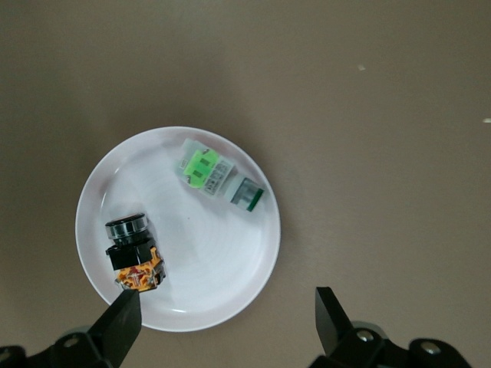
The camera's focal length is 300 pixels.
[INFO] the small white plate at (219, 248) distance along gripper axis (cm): 12
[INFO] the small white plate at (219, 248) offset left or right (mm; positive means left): 15
